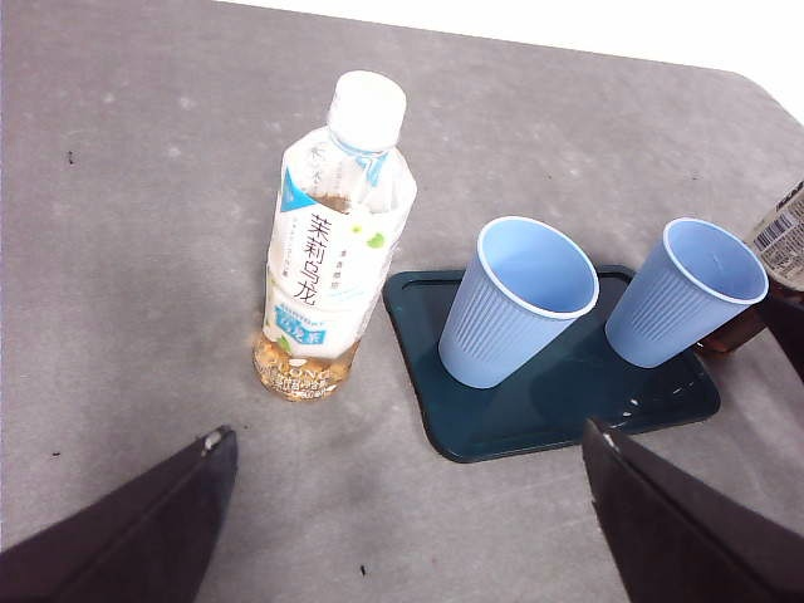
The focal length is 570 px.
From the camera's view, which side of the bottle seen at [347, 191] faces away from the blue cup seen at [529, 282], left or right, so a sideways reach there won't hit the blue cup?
left

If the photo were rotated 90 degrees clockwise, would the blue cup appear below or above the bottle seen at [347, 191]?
below

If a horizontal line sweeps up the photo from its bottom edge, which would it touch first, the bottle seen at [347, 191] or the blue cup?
the blue cup

